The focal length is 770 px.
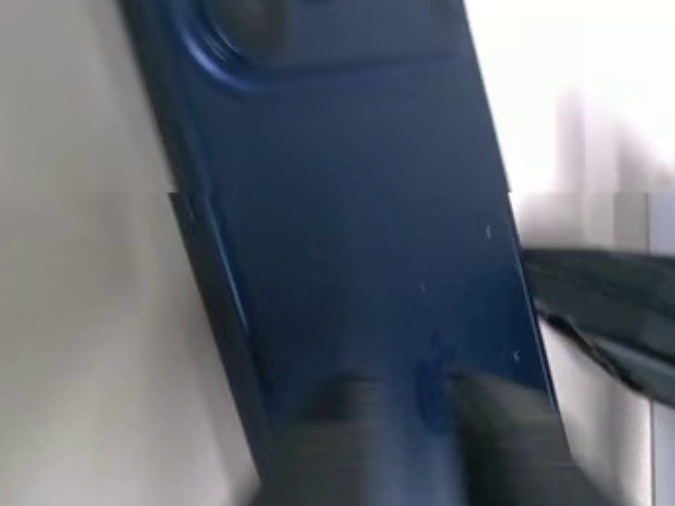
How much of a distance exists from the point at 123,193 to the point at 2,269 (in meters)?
0.021

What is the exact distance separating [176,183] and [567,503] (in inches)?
2.66

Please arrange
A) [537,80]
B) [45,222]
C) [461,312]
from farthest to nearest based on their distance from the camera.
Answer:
[537,80]
[461,312]
[45,222]

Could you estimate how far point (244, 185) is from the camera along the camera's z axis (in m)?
0.108

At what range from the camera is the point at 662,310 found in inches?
6.32

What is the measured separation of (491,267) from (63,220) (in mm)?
78

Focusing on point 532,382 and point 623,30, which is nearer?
point 532,382

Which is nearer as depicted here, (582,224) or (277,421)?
(277,421)

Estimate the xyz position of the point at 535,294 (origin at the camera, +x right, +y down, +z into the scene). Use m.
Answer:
(0.043, 0.009, 0.168)

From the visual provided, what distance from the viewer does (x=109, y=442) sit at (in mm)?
102

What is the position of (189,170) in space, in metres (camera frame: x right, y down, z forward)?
(-0.020, -0.011, 0.106)

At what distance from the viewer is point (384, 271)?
0.125 metres

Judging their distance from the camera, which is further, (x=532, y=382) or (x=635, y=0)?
(x=635, y=0)

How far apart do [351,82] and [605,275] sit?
7.4 centimetres

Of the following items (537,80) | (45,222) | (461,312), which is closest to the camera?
(45,222)

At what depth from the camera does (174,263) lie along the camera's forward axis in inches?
4.38

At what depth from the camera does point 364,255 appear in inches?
4.84

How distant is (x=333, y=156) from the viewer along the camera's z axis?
0.398 feet

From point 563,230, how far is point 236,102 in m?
0.108

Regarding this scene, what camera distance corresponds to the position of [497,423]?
0.272 feet

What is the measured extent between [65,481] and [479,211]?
0.286ft

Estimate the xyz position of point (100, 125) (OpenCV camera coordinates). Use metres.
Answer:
(-0.033, -0.018, 0.109)

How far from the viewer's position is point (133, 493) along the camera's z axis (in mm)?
103
